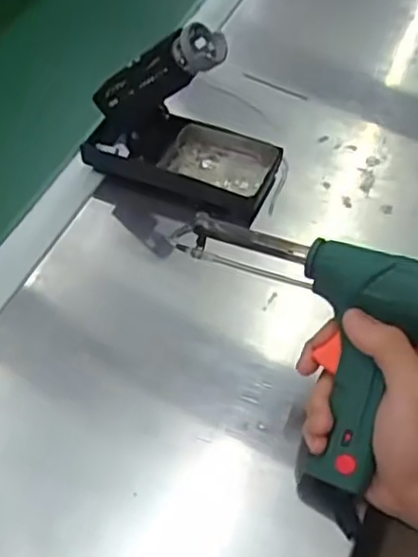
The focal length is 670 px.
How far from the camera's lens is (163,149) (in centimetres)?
63.3

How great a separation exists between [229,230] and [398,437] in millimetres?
176

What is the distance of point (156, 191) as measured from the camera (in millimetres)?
613

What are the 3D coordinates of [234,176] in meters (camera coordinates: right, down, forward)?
(0.021, -0.090, 0.617)

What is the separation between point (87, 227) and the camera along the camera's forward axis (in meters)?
0.586

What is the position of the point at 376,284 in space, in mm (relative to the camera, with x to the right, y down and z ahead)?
(98, 5, 405)

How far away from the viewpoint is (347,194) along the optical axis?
624 millimetres

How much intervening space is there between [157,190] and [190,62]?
0.382 ft

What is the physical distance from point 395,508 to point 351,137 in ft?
1.271

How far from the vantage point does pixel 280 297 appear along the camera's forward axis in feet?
1.741

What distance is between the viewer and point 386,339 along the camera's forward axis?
391mm

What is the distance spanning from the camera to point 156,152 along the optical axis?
0.635 meters

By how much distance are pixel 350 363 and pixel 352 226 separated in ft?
0.716

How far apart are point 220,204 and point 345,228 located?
11.0 cm

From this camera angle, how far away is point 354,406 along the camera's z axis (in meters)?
0.402

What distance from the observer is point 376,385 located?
39.3 centimetres

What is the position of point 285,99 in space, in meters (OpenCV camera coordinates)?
(0.077, -0.183, 0.724)
